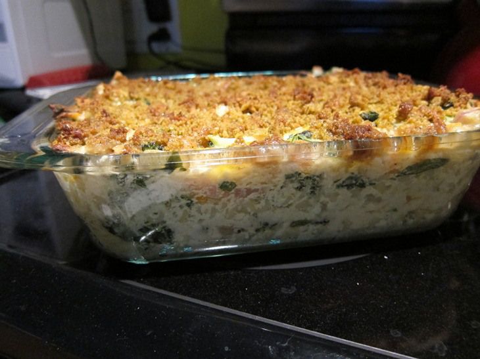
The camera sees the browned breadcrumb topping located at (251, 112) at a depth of 0.27 m.
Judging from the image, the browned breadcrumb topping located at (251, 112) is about 0.21 m long.
